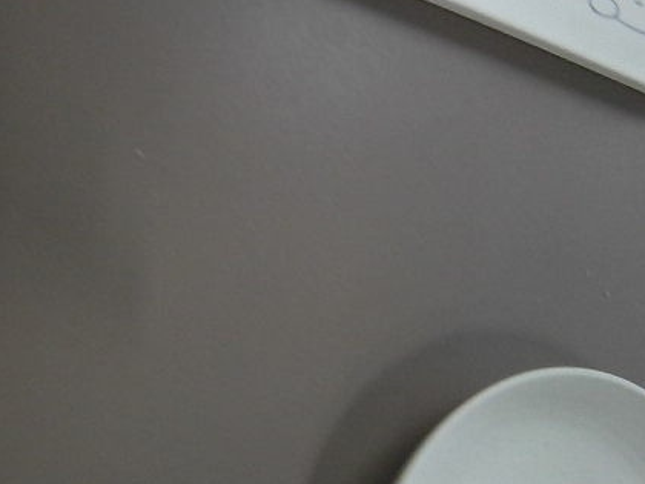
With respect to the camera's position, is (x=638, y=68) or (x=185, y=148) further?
(x=638, y=68)

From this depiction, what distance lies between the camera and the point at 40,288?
22.4cm

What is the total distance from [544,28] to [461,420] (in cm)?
17.8

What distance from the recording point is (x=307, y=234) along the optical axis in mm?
272

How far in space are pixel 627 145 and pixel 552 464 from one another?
0.515 ft

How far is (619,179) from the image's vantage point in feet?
1.148

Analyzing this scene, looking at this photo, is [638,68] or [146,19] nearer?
[146,19]

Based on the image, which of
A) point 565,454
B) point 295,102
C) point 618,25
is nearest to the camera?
point 295,102

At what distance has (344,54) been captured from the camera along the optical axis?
11.20 inches

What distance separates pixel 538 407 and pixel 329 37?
0.169 metres

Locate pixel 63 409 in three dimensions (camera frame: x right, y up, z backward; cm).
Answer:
(-8.1, -5.3, -22.0)

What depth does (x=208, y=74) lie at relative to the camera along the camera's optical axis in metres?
0.260

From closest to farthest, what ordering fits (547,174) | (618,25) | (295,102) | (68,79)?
1. (68,79)
2. (295,102)
3. (547,174)
4. (618,25)

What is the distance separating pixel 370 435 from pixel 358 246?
71 millimetres

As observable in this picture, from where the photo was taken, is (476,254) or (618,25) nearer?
(476,254)

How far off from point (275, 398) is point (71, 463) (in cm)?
7.3

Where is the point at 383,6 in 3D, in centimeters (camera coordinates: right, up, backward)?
(2.5, 9.7, -29.5)

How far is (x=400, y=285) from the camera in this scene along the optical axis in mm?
288

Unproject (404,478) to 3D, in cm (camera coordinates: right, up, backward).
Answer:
(2.9, -8.4, -25.6)

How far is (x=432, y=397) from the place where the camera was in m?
0.284

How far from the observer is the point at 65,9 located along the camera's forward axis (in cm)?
23.7

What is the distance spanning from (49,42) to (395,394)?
0.177m

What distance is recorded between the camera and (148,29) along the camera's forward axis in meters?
0.248
